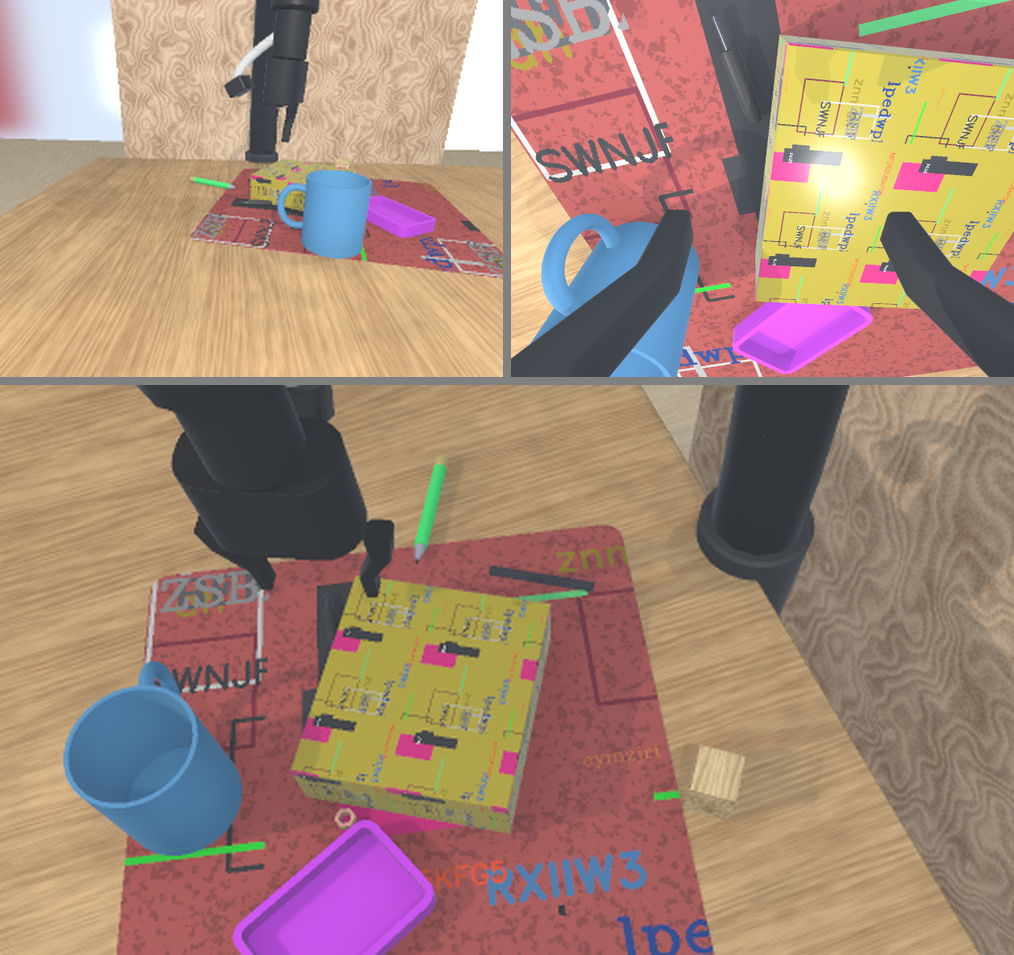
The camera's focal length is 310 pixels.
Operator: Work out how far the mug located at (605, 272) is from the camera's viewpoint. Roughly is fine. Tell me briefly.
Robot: Roughly 19 cm.
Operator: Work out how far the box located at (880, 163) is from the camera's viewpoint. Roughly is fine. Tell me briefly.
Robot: Roughly 15 cm.
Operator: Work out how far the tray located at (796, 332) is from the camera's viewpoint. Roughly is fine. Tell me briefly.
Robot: Roughly 30 cm.
